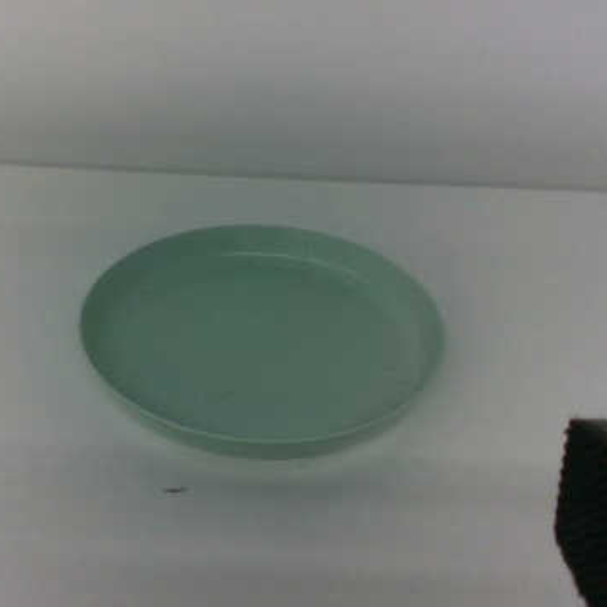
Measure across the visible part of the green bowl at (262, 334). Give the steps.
True size ≈ 19.0 cm
Edges: (83, 342), (442, 342)
Size in pixels = 442 - 83 = 359 px
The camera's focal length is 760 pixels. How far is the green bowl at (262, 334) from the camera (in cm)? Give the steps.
Depth = focal length × true size / size in pixels = 760 × 19.0 / 359 = 40.2 cm
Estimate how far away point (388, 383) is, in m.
0.39
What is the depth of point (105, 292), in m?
0.43
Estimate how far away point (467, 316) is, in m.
0.44
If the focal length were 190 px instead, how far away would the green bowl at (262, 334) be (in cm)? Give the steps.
Depth = focal length × true size / size in pixels = 190 × 19.0 / 359 = 10.1 cm
